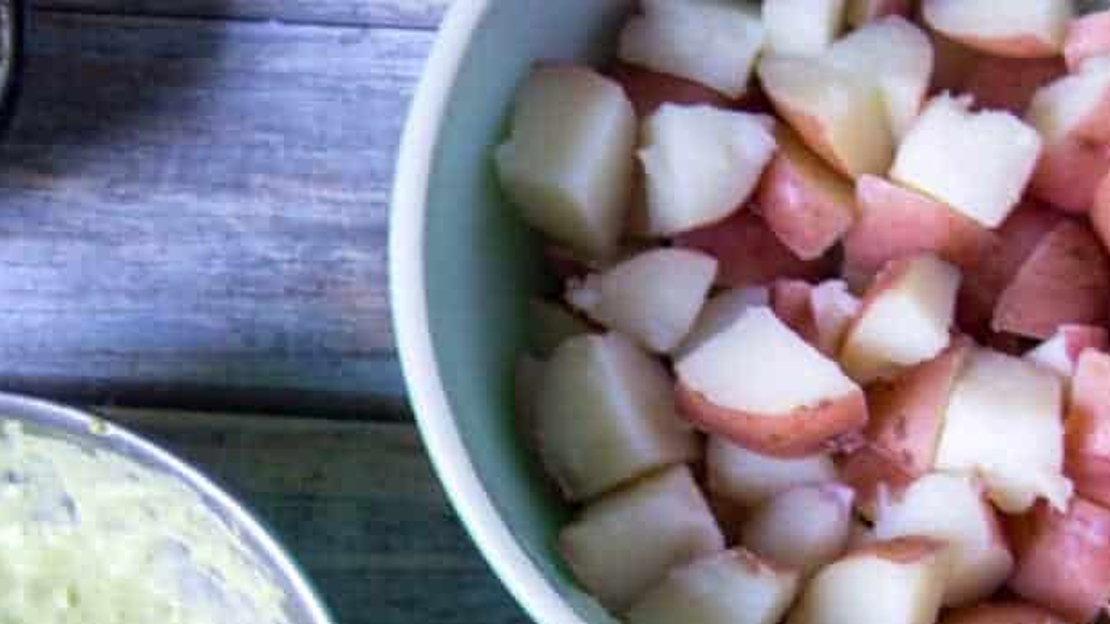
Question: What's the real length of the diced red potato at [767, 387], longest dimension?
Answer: 0.033 m end to end.

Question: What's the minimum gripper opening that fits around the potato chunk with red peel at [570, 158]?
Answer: It measures about 0.023 m.

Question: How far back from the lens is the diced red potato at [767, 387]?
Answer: Depth: 0.432 m.

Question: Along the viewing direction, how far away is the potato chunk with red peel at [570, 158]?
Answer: 0.441 m.

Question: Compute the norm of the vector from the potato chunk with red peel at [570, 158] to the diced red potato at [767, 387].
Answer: Roughly 0.051 m in a straight line.

